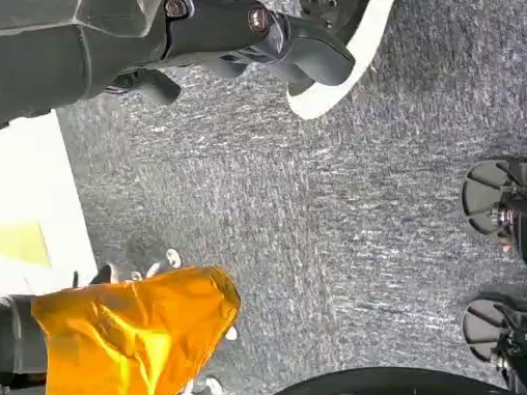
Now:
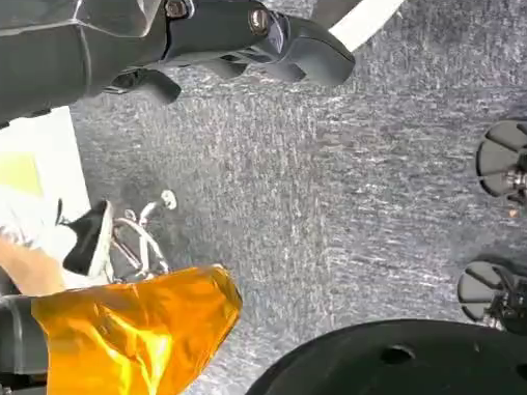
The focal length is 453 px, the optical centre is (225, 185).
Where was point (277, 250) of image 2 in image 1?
[283, 302]
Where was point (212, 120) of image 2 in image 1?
[209, 178]
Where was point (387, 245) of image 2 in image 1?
[389, 289]
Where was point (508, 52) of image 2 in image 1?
[478, 96]
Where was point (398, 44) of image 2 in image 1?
[376, 95]
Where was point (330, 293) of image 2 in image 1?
[339, 343]
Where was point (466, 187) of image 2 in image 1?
[457, 226]
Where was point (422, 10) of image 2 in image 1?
[394, 64]
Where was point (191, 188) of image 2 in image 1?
[194, 245]
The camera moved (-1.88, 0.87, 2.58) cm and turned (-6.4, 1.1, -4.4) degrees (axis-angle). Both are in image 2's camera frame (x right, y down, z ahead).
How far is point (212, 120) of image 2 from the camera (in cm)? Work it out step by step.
Match in image 1: (209, 178)
Lens distortion: small
Corrected for the turn = (209, 178) rotated by (6.4, -1.1, 4.4) degrees = (203, 126)
Parallax in x = 203 - 212 = -9 px, too small to triangulate
Depth by eye ≈ 83.9 cm
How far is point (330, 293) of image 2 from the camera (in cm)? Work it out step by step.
Match in image 1: (339, 343)
Lens distortion: small
Corrected for the turn = (339, 343) rotated by (6.4, -1.1, 4.4) degrees = (316, 295)
Parallax in x = 316 - 330 = -14 px
Pixels from centre = 316 - 225 = 91 px
Depth = (focal length * move right - pixels from centre * move ahead) / parallax = (453 * (-1.88) - 91 * 2.58) / (-14) = (-851.64 - 234.78) / (-14) = -1086.42 / (-14) = 77.6 cm
